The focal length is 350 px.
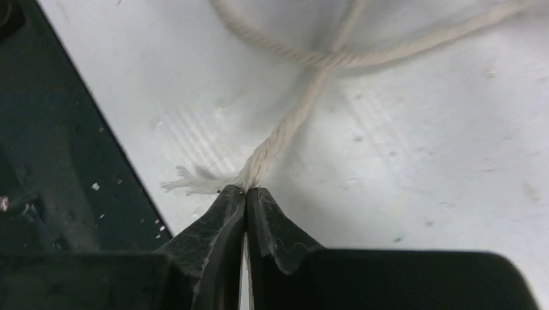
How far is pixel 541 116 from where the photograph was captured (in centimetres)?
16.6

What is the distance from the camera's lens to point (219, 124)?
184mm

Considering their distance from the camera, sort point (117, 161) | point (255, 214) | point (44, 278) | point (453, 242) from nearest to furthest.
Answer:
1. point (44, 278)
2. point (255, 214)
3. point (453, 242)
4. point (117, 161)

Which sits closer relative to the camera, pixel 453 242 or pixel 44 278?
pixel 44 278

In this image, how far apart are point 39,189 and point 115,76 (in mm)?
78

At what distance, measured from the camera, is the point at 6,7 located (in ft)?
0.646

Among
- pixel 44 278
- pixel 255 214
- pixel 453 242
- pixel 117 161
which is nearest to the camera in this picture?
pixel 44 278

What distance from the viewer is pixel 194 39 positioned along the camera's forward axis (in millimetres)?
189

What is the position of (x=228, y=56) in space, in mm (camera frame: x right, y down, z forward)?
(-25, -53, 186)

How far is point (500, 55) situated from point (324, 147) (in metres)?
0.092

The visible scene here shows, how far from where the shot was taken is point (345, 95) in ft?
0.580

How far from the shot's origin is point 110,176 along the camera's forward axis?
187 mm

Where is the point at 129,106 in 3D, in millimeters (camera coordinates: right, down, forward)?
(-81, -27, 191)

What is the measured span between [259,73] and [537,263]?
0.156m

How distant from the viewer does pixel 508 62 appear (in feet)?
0.556

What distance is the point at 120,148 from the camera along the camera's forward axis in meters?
0.190

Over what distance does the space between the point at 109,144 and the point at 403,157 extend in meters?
0.154

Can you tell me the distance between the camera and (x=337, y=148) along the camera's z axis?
17.6 centimetres

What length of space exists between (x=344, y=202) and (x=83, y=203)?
0.141m

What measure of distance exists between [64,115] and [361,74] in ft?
0.543

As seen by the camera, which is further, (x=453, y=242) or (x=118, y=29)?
(x=118, y=29)

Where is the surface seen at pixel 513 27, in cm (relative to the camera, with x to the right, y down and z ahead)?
(11.2, -6.0, 17.0)

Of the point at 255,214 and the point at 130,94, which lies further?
the point at 130,94
